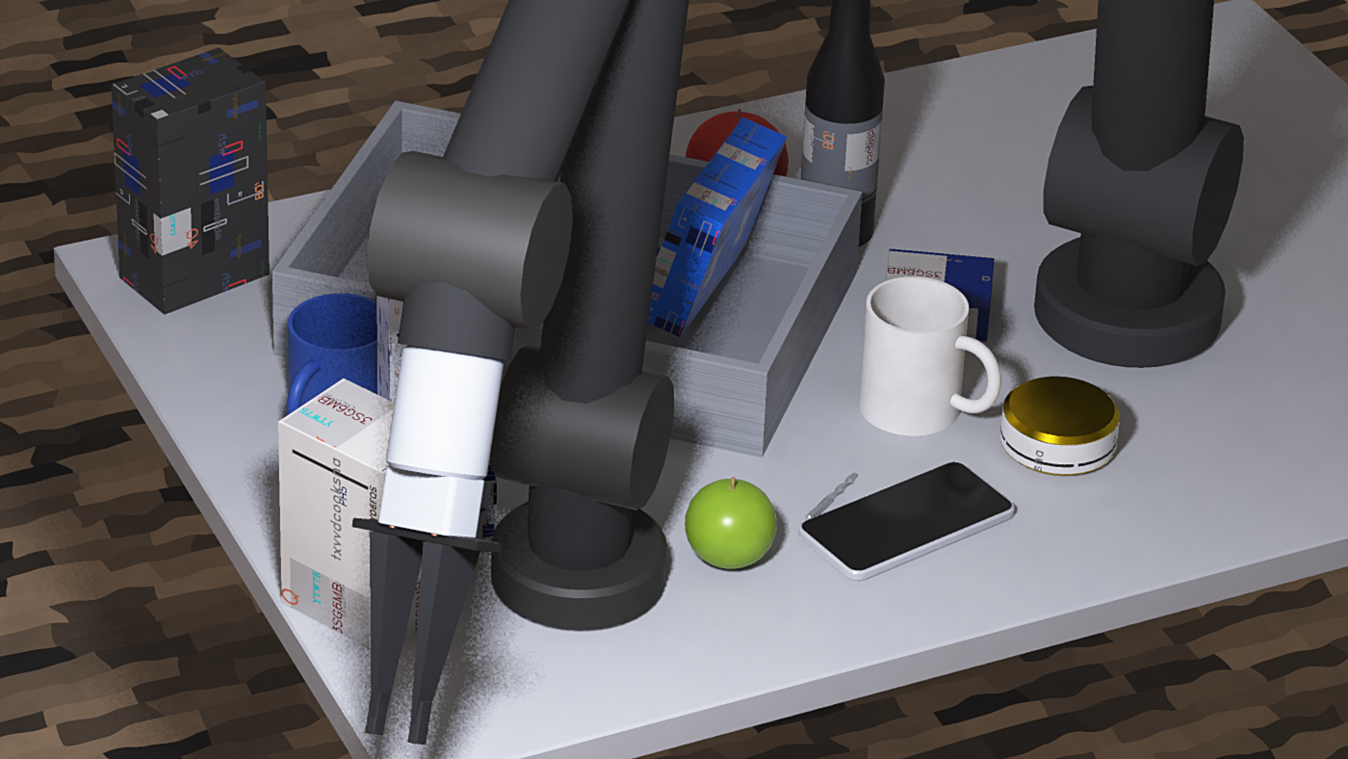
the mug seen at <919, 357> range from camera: 10.2 ft
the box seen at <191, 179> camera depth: 10.5 ft
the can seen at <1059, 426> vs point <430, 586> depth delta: 1.6 ft
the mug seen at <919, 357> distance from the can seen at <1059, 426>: 0.4 ft
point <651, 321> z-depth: 10.4 ft
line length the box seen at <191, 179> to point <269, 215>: 0.6 ft
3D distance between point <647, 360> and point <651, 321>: 0.2 ft
